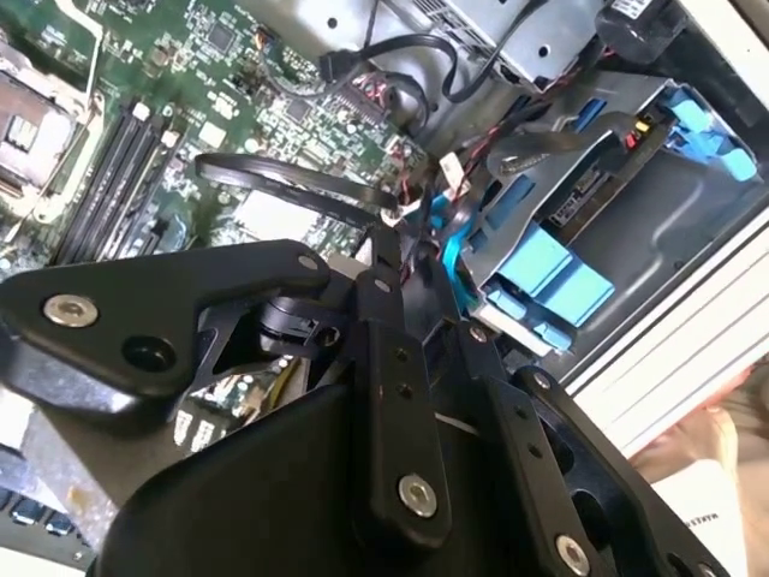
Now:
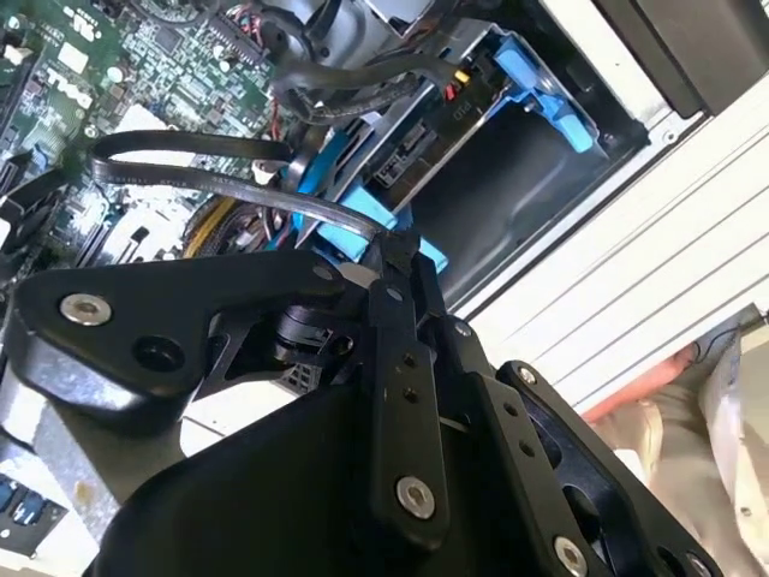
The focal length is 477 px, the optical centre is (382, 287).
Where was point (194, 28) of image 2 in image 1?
[321, 98]
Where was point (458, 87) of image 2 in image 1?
[638, 135]
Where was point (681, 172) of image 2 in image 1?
hidden
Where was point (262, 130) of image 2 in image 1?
[380, 182]
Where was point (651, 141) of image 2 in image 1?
out of view
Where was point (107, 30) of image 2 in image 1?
[244, 108]
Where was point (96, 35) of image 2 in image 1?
[234, 113]
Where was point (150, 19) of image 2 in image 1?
[283, 94]
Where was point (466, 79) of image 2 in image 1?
[646, 128]
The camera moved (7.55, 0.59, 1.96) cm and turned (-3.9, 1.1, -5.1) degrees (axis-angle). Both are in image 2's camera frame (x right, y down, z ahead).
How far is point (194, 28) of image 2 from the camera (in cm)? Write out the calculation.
Same point in image 1: (321, 98)
Lens distortion: small
With the camera's turn undone = (321, 98) rotated by (3.9, -1.1, 5.1) degrees = (329, 54)
Parallax in x = 329 − 194 = 135 px
Pixels from centre = 329 − 382 = -53 px
Depth = (focal length × move right − pixels from centre × move ahead) / parallax = (477 × 7.55 − (-53) × 1.96) / 135 = (3601.35 − (-103.88)) / 135 = 3705.23 / 135 = 27.4 cm
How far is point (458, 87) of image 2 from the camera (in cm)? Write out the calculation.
Same point in image 1: (638, 135)
Lens distortion: small
With the camera's turn undone = (638, 135) rotated by (3.9, -1.1, 5.1) degrees = (646, 124)
Parallax in x = 646 − 458 = 188 px
Pixels from centre = 646 − 382 = 264 px
Depth = (focal length × move right − pixels from centre × move ahead) / parallax = (477 × 7.55 − 264 × 1.96) / 188 = (3601.35 − 517.44) / 188 = 3083.91 / 188 = 16.4 cm
